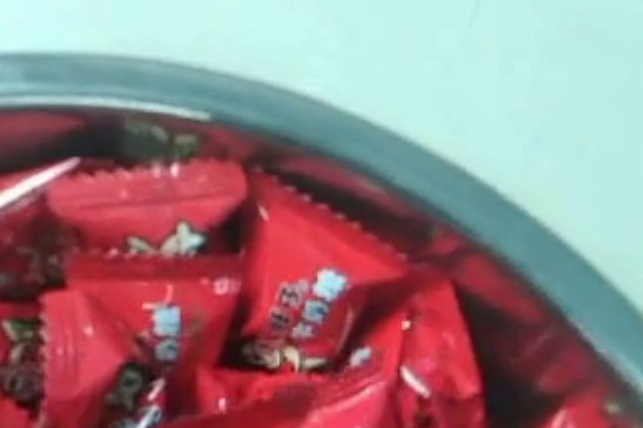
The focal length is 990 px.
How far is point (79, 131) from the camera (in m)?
0.158
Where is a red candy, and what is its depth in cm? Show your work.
Location: (165, 207)
Edge pixels: (63, 220), (240, 203)
Apparent span = sqrt((240 - 63)**2 + (220 - 203)**2) = 178 px
True span ~ 2.8 cm
Distance = focal length * true span / apparent span = 990 * 2.8 / 178 = 15.6 cm
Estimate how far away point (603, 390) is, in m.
0.154
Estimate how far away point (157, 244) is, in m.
0.154
